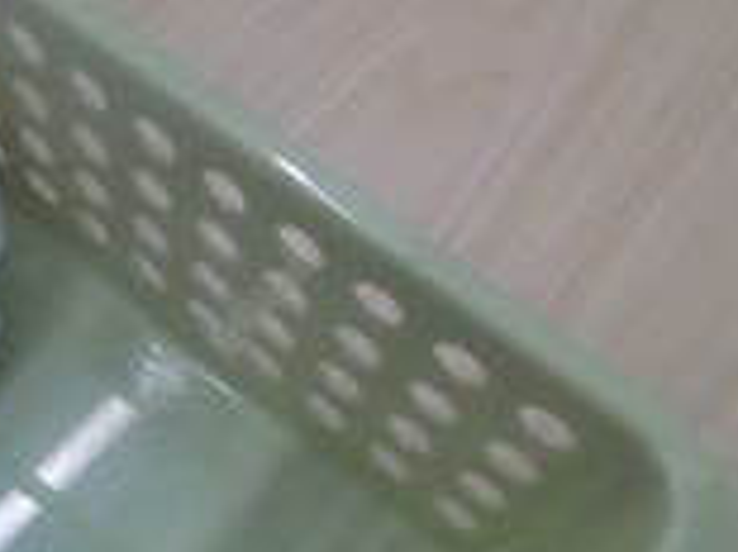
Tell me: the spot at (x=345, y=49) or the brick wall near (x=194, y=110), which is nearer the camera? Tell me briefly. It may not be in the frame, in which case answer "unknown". unknown
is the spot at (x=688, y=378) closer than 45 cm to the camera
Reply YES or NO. YES
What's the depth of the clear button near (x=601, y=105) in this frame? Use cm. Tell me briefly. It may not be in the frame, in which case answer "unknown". unknown
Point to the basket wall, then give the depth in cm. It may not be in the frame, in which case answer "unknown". (x=321, y=245), 15.9 cm
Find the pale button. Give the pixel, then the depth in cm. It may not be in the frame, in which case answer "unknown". unknown
